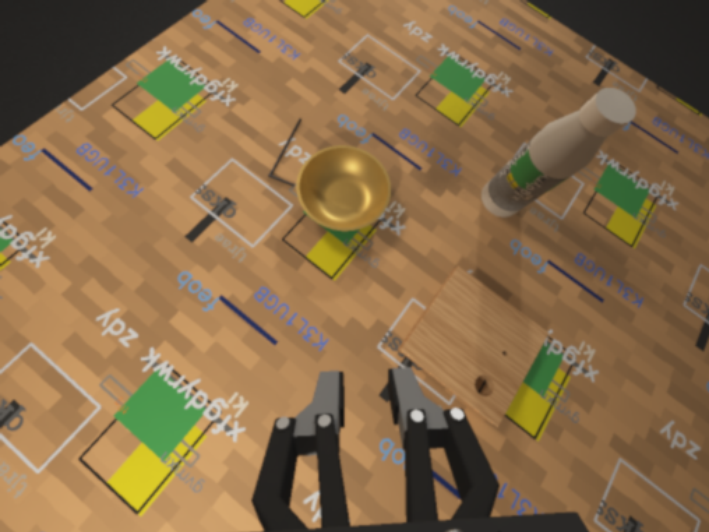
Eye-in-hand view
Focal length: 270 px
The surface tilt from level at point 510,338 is 0 degrees.
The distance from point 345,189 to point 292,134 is 9.1 cm.
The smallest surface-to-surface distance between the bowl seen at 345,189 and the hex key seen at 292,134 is 2.0 cm.
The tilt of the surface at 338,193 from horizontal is 0 degrees.
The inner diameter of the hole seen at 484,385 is 1.9 cm.
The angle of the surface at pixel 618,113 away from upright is 90 degrees.
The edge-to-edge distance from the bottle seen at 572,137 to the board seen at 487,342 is 8.4 cm.
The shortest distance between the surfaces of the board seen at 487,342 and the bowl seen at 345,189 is 9.5 cm.
